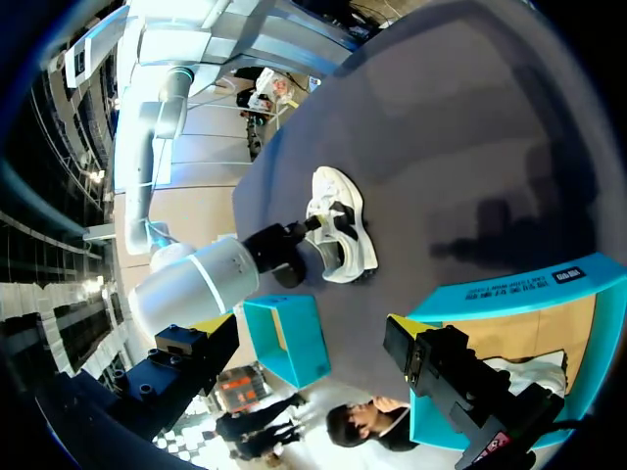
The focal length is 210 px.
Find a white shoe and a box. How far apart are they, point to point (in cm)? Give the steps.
White shoe: at (336, 203), depth ≈ 45.0 cm
Box: at (284, 322), depth ≈ 57.9 cm
Difference across the image ≈ 35.4 cm
Depth difference = 57.9 - 45.0 = 12.9 cm
Straight-line distance = sqrt(difference across the image^2 + depth difference^2) = sqrt(35.4^2 + 12.9^2) = 37.7 cm
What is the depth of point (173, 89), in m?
0.420
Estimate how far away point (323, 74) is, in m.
0.753
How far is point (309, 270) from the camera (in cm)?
67.2
